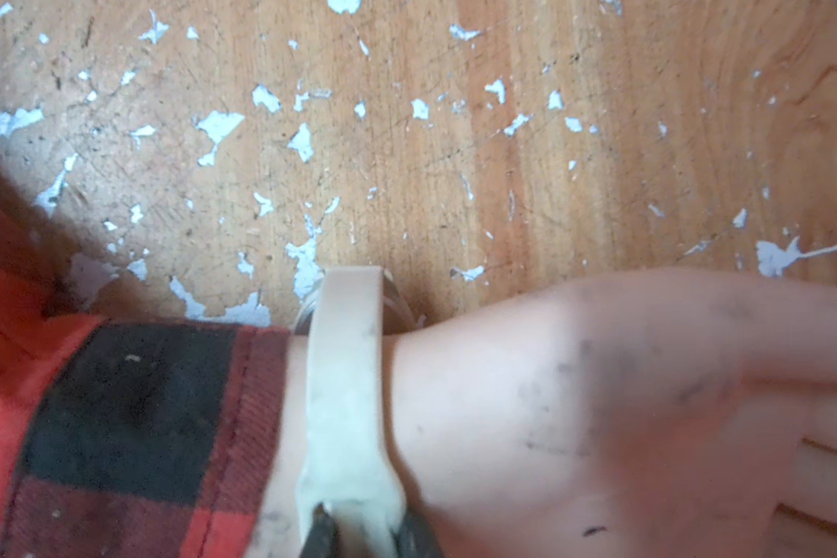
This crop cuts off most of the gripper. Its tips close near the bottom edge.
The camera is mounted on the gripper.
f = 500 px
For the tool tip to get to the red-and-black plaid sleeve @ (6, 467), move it 7 cm to the left, 2 cm up and 0 cm forward.
